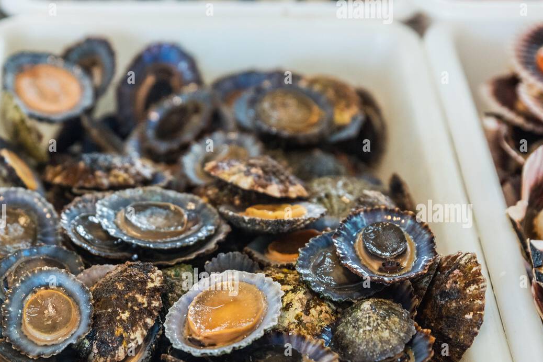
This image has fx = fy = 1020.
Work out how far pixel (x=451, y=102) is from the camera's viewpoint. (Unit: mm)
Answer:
481 millimeters
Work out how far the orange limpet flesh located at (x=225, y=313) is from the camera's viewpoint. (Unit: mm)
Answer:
381 millimeters
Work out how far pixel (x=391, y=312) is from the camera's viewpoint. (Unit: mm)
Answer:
377 millimeters
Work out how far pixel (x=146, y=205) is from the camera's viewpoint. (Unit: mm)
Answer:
424 millimeters
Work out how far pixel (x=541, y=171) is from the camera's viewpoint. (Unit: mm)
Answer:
427 millimeters
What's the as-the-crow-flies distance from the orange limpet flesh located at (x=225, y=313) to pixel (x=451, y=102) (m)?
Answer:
0.177 meters
